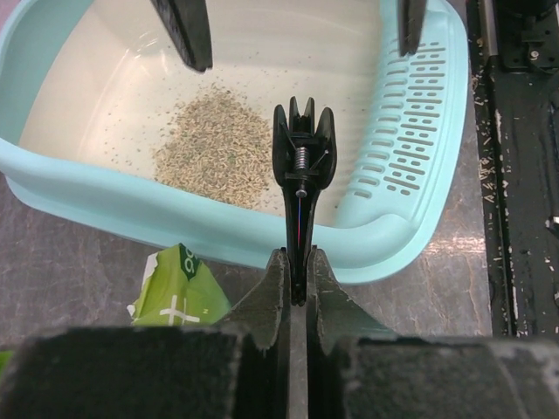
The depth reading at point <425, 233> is 31 centimeters.
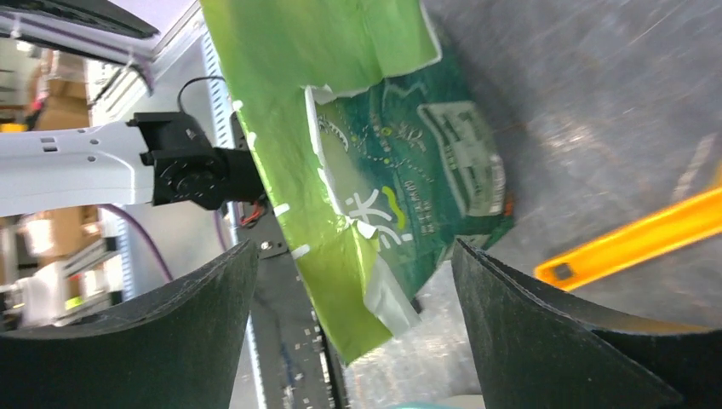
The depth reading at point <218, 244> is 52 centimeters.
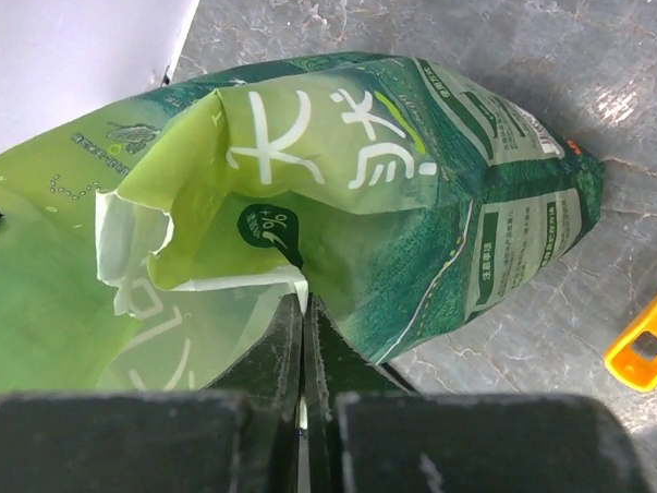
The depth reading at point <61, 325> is 13 centimeters.
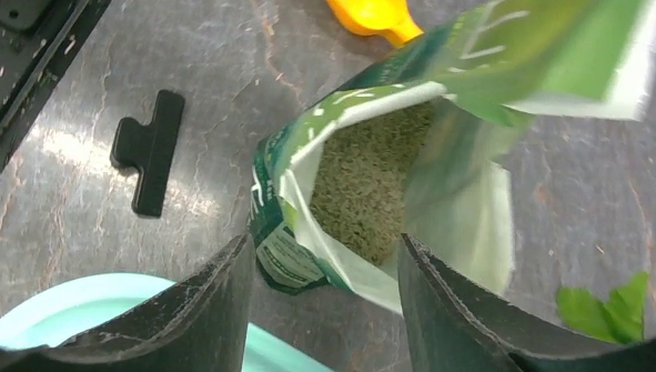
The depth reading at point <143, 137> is 36 centimeters.
